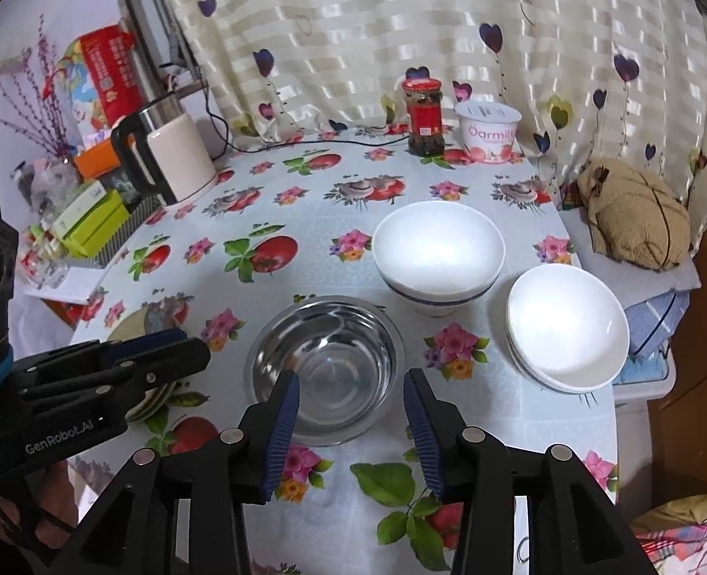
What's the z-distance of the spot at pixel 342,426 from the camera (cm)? The spot at pixel 342,426 sits about 21.7 centimetres away.
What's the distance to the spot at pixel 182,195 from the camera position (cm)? Around 52.9 centimetres.
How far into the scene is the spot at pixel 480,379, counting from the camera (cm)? Depth: 22.8 centimetres.
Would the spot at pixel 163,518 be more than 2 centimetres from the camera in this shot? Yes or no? Yes.
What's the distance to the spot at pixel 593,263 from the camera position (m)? Estimated at 0.459 metres.
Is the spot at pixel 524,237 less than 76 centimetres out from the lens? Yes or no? Yes.
